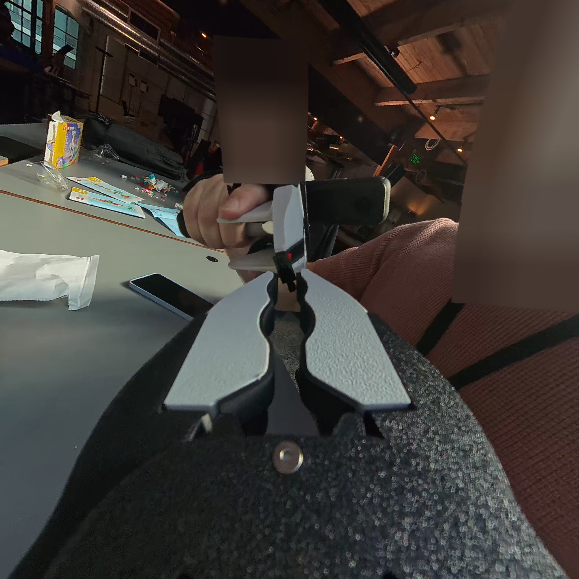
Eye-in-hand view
Can you tell how far the white paper bag near (47, 279) is from the camera? I need it in metres. Reply in plain English.
=> Looks like 0.341 meters.
What's the distance from my viewpoint to the spot at pixel (346, 83)? I need it in metres. Reply in plain English.
=> The spot at pixel (346, 83) sits about 4.540 meters away.
How far is the booklets near (106, 200) from me, looking through this camera? I need it in metres. Reply in plain English.
=> Roughly 0.725 meters.
Say which is more distant from the camera: the phone near (172, 294) or the worktop near (94, 344). Reply in plain English.
=> The phone sits farther back.
please estimate depth for the box near (62, 141)
I need it in metres. Reply in plain English.
=> About 0.772 meters.
Of the spot at pixel (524, 380) and the spot at pixel (176, 319), which is a longer way from the camera? Reply in plain English.
=> The spot at pixel (176, 319), by depth.
